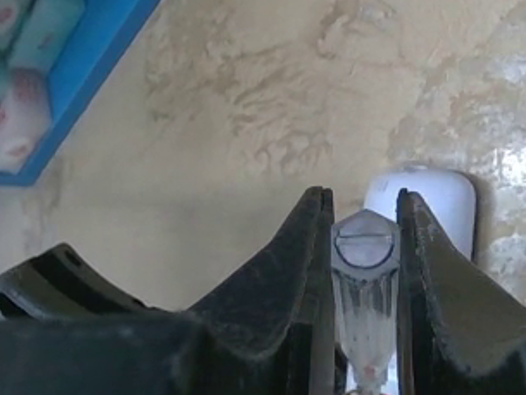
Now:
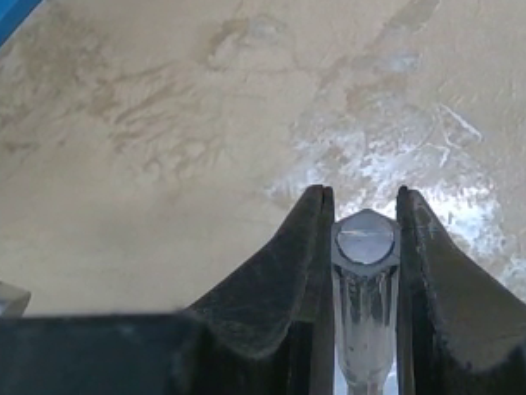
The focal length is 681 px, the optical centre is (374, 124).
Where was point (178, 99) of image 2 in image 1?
[288, 85]
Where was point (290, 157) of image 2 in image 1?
[387, 169]
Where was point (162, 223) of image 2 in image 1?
[267, 218]
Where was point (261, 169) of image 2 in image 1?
[358, 178]
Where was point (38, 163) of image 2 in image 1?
[174, 134]
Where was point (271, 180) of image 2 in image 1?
[367, 192]
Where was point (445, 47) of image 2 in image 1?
out of view
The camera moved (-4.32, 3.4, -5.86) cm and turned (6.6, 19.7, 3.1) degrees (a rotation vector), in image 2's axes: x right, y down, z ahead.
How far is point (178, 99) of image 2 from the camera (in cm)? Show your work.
Same point in image 1: (288, 85)
Lens distortion: small
Corrected for the turn = (288, 85) rotated by (-6.6, -19.7, -3.1) degrees = (28, 176)
Parallax in x = 28 - 178 = -150 px
Pixels from centre = 28 - 374 = -346 px
Depth = (focal length * move right - pixels from centre * move ahead) / parallax = (681 * (-4.32) - (-346) * (-5.86)) / (-150) = (-2941.92 - 2027.56) / (-150) = -4969.48 / (-150) = 33.1 cm
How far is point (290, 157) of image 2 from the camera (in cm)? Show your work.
Same point in image 1: (387, 169)
Lens distortion: small
Corrected for the turn = (387, 169) rotated by (-6.6, -19.7, -3.1) degrees = (148, 260)
Parallax in x = 148 - 290 = -142 px
Pixels from centre = 148 - 374 = -226 px
Depth = (focal length * move right - pixels from centre * move ahead) / parallax = (681 * (-4.32) - (-226) * (-5.86)) / (-142) = (-2941.92 - 1324.36) / (-142) = -4266.28 / (-142) = 30.0 cm
